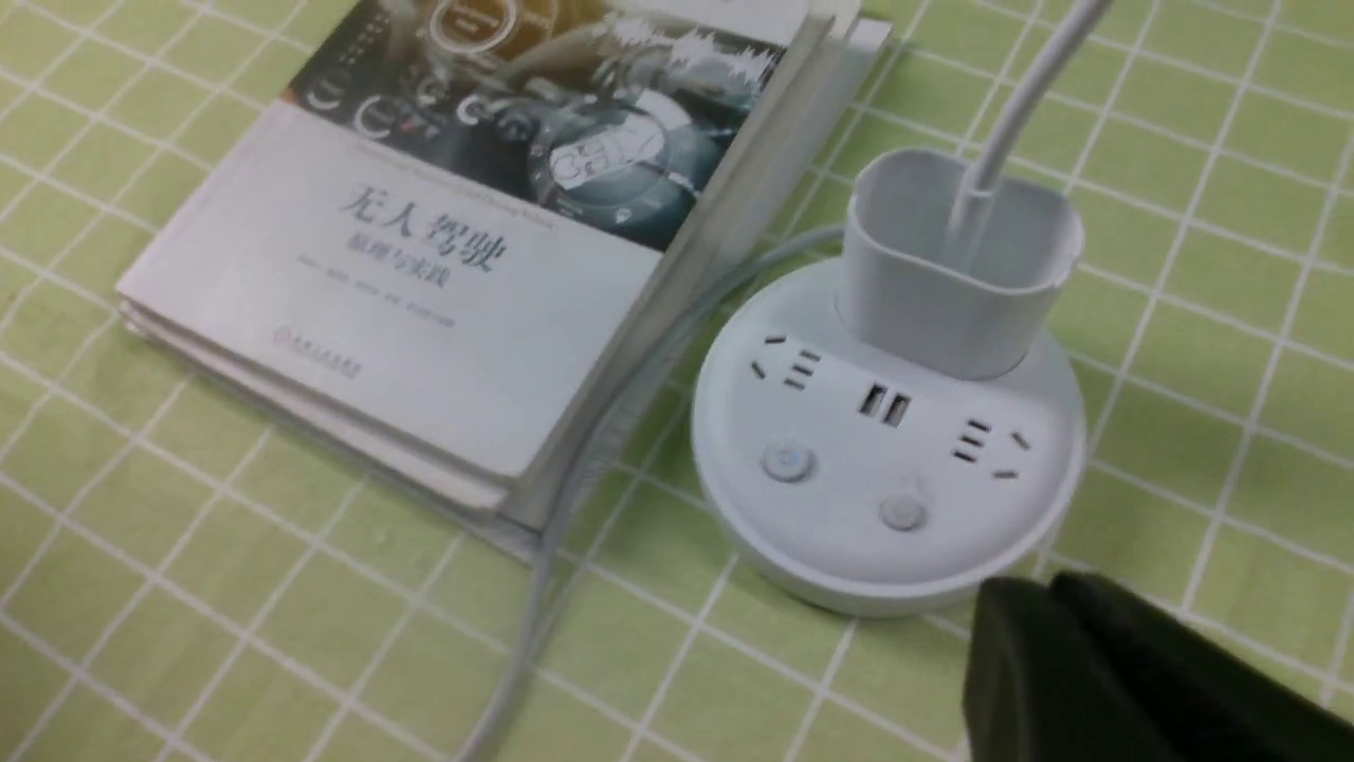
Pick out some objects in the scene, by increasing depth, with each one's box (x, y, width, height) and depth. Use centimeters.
white round power strip: [692, 259, 394, 357]; 31.8 cm
book: [117, 0, 771, 528]; 36.7 cm

